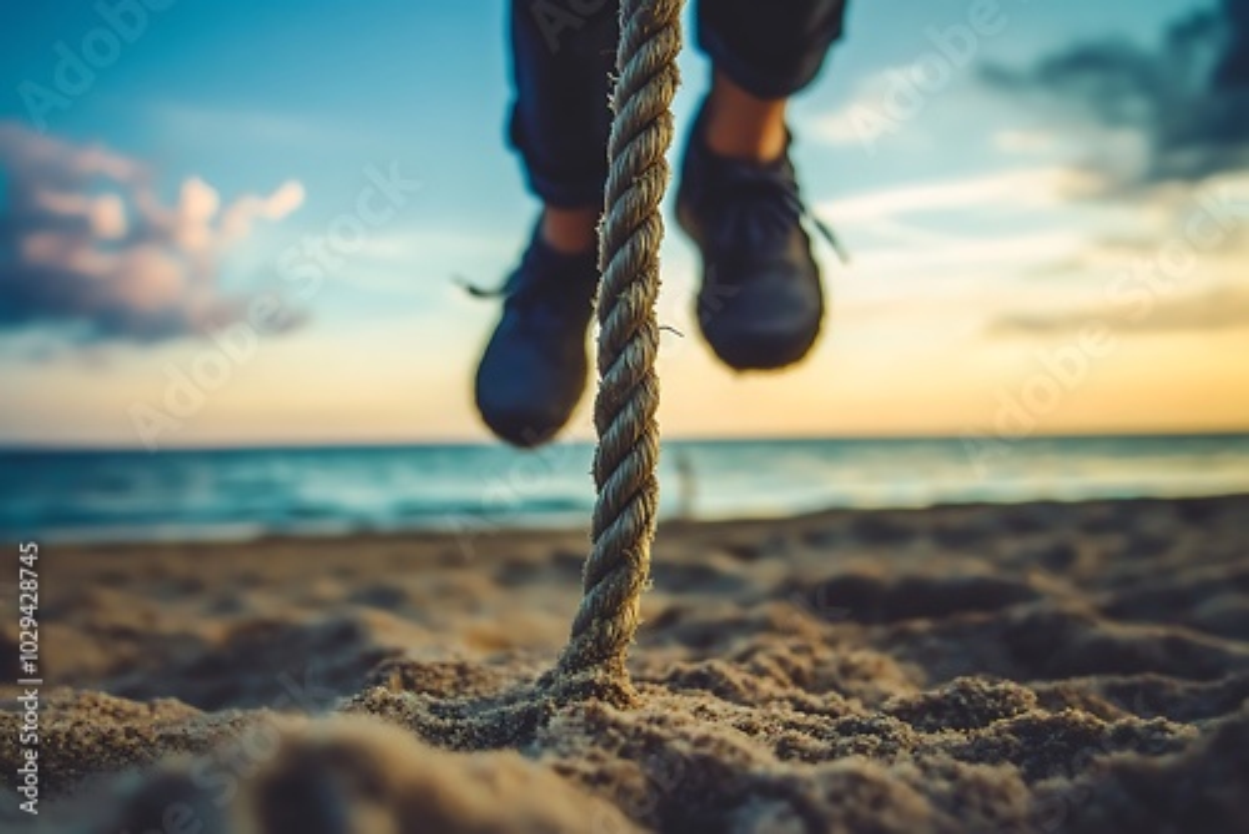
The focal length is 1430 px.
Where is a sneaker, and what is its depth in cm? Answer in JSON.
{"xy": [750, 255], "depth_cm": 118.3}
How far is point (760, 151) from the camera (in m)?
1.26
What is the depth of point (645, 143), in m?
0.88
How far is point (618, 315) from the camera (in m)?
0.87
